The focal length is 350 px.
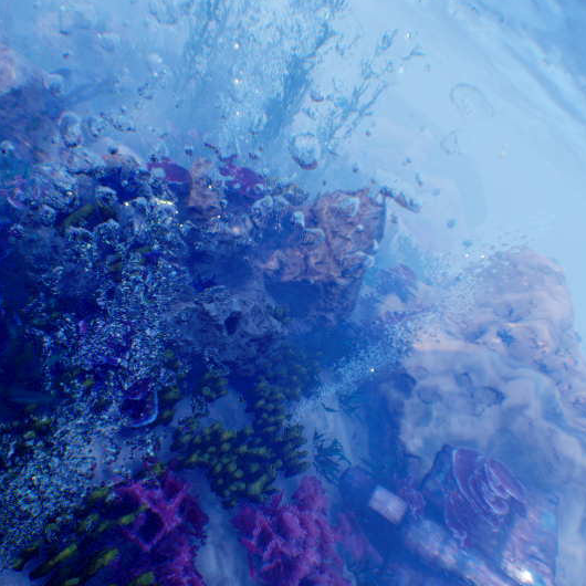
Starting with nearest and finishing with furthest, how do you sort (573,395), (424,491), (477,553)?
(477,553), (424,491), (573,395)

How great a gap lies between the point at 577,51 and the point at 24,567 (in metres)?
27.1

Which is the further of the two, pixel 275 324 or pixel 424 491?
pixel 424 491

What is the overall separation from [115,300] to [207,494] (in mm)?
3336

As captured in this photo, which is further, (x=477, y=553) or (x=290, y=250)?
(x=290, y=250)

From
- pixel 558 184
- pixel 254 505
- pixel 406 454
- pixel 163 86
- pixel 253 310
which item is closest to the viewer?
pixel 254 505

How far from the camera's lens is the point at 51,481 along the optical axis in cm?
351

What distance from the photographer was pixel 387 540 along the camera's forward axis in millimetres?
8102

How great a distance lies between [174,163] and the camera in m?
7.66

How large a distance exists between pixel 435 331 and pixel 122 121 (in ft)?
49.0

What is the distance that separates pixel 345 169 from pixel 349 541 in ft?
72.0

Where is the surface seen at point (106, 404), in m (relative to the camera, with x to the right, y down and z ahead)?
(-2.53, 1.51, 4.62)

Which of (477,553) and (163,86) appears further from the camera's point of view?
(163,86)

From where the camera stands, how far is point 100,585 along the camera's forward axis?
3.53 metres

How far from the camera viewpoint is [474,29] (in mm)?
28031

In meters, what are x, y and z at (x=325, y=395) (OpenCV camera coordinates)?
(0.94, 3.03, 10.29)

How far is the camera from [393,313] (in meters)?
12.6

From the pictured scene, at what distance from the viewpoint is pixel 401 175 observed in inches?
1340

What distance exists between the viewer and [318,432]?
30.0ft

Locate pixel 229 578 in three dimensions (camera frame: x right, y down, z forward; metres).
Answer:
(-0.90, 4.02, 4.72)

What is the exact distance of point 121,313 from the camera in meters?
5.44

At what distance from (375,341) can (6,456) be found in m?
11.5

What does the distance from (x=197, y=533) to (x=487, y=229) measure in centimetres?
7549
